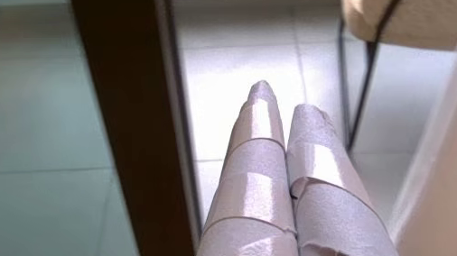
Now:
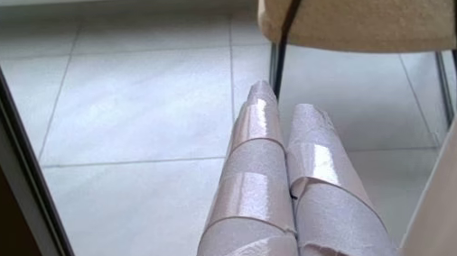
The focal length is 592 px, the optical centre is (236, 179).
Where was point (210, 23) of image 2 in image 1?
[273, 21]
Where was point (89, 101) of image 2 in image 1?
hidden
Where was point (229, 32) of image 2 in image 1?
[293, 30]
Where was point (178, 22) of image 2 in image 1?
[240, 19]
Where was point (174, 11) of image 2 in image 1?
[235, 8]
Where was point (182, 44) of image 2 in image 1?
[247, 42]
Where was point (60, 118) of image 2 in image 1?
hidden
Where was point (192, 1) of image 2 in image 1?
out of view
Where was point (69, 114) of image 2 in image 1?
hidden
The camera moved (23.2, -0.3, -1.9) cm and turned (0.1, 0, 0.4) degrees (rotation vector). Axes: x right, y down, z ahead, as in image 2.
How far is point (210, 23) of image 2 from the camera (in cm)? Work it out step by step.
Same point in image 1: (273, 21)
Lens distortion: small
With the camera's turn undone = (273, 21) rotated by (-0.1, 0, -0.4) degrees = (272, 22)
Disparity in x = 272 - 210 = 62 px
Pixels from centre = 272 - 236 = 36 px
Depth = (focal length * move right - pixels from centre * move ahead) / disparity = (592 * 23.2 - 36 * (-1.9)) / 62 = (13734.4 - (-68.4)) / 62 = 13802.8 / 62 = 222.6 cm
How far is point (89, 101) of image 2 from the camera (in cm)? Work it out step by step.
Same point in image 1: hidden, so can't triangulate
Depth by eye: about 194.5 cm
